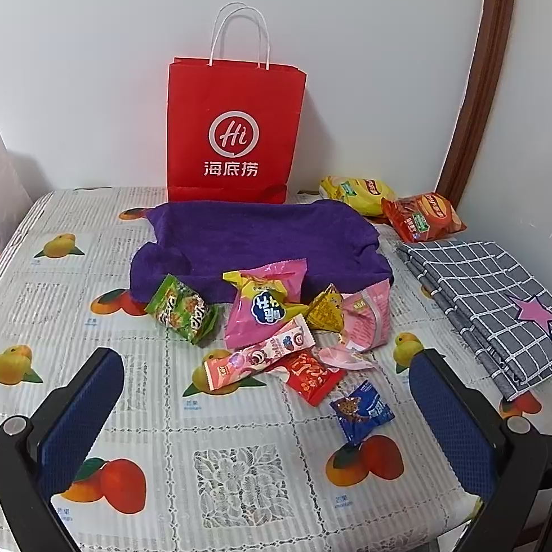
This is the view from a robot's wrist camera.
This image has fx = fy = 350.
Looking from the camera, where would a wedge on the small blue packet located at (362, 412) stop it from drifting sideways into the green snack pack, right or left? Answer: left
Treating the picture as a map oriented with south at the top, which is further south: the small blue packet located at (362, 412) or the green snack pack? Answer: the green snack pack
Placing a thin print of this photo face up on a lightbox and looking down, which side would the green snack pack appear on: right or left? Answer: left
